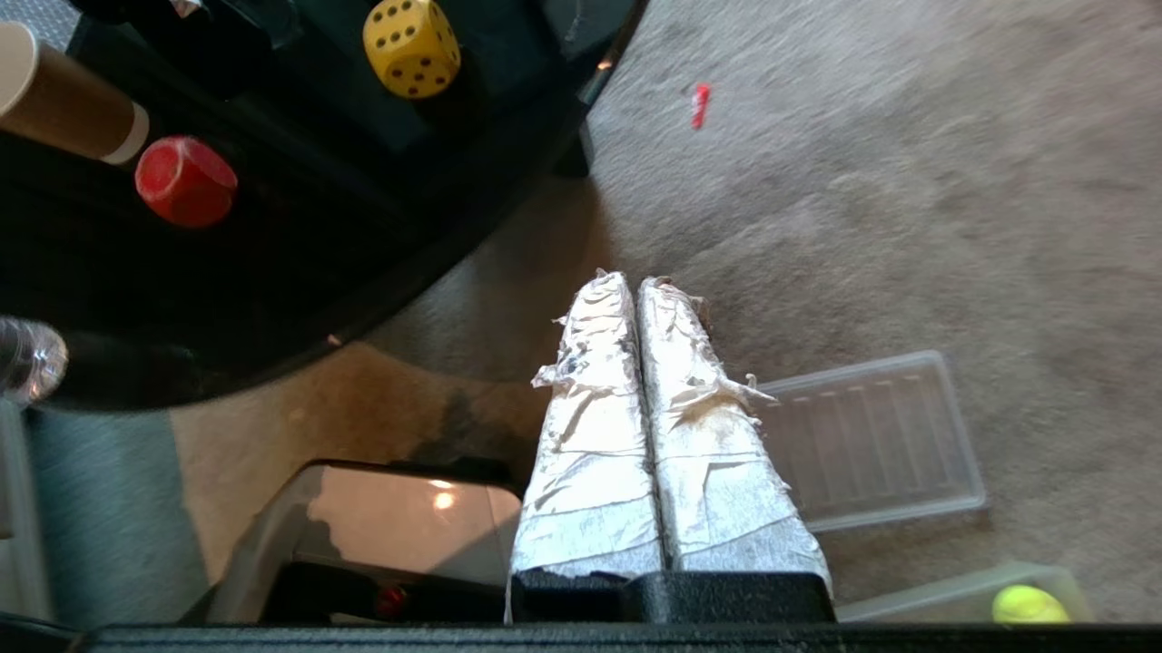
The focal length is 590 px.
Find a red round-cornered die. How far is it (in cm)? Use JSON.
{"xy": [186, 180], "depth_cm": 43.2}
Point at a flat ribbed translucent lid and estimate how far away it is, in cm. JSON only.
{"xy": [877, 444], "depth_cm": 69.5}
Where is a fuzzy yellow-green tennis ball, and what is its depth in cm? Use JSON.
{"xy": [1029, 606], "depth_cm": 58.5}
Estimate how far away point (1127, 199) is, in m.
0.679
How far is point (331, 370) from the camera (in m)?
0.926
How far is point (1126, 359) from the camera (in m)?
0.650
